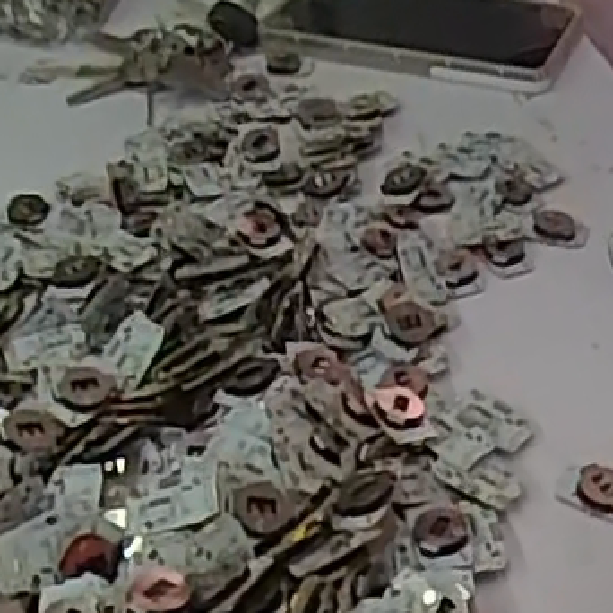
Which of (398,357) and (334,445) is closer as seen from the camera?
(334,445)

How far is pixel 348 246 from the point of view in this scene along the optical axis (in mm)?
471

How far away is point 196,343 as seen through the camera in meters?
0.423

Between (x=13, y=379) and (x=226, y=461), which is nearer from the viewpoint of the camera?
(x=226, y=461)

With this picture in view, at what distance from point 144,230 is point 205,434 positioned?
0.136 m

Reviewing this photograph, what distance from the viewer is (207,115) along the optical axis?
0.573m

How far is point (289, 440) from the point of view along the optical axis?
37.9 cm

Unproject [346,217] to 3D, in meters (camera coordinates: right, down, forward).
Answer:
(0.017, -0.038, 0.487)

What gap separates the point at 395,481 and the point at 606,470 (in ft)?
0.239

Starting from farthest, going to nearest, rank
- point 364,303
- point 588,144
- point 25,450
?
point 588,144
point 364,303
point 25,450

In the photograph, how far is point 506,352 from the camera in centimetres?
42.9

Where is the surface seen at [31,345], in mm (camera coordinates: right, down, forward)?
(-104, 15, 442)

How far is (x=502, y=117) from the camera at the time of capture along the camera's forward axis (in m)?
0.546

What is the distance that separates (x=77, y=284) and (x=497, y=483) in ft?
0.628

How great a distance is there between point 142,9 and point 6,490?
14.89 inches

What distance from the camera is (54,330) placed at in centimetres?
44.6

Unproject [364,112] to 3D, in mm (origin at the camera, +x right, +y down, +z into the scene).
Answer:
(29, -96, 555)

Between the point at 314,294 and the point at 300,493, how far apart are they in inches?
3.95

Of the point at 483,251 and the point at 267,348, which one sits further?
the point at 483,251

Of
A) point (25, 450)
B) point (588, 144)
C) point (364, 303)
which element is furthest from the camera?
point (588, 144)

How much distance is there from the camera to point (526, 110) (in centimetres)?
55.2

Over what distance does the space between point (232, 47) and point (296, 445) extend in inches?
12.22

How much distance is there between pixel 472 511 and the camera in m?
0.372
